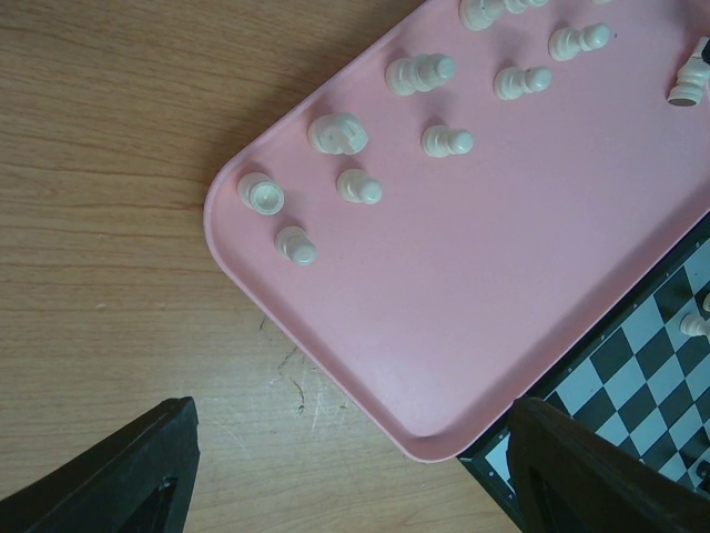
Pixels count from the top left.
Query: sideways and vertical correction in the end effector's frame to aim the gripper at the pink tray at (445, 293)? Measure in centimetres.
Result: You'd move 5.2cm right and 4.6cm down.
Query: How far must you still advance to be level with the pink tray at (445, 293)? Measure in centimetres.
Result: 14.7cm forward.
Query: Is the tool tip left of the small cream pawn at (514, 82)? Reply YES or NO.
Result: YES
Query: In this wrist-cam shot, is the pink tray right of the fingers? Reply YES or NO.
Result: YES
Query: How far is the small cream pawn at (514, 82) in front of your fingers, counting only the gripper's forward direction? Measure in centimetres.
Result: 16.3cm from the fingertips.
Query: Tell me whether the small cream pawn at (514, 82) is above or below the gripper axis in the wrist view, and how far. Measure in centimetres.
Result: Moving 6.5cm up aligns it.
